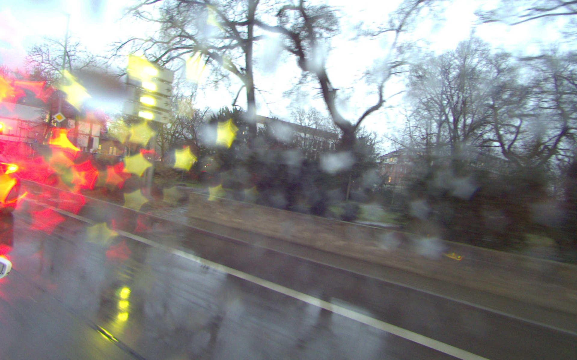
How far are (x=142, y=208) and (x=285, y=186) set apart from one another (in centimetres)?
560

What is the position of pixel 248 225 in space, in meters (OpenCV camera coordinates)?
(-1.17, 1.03, 8.41)

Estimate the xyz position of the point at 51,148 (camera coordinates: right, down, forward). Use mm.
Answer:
(-12685, -2029, 15805)

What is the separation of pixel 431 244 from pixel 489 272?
1.04 m

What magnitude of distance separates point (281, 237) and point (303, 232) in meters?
0.65

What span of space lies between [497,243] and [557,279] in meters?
1.66

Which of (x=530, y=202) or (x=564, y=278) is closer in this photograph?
(x=564, y=278)

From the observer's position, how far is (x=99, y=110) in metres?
11.0

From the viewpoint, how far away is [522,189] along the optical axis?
261 inches

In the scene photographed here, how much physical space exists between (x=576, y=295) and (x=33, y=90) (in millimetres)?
21403

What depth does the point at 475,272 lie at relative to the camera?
5.57m

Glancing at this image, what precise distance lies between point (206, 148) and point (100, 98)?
86.5 feet

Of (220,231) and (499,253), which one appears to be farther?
(220,231)

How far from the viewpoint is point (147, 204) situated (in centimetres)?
1135

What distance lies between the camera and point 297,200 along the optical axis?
9176 millimetres

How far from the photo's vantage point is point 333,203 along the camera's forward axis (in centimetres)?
937

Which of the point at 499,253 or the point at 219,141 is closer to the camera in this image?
the point at 499,253

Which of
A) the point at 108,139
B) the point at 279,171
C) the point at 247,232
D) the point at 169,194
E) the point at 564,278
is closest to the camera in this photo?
the point at 564,278

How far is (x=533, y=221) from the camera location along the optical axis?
645 cm

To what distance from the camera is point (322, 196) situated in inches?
371

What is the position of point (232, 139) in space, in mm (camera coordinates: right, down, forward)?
(-6114, -4993, 31830)

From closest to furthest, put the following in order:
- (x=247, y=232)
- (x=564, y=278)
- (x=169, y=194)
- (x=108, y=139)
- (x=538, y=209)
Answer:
(x=564, y=278), (x=538, y=209), (x=247, y=232), (x=108, y=139), (x=169, y=194)

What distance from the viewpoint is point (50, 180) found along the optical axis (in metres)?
15.1
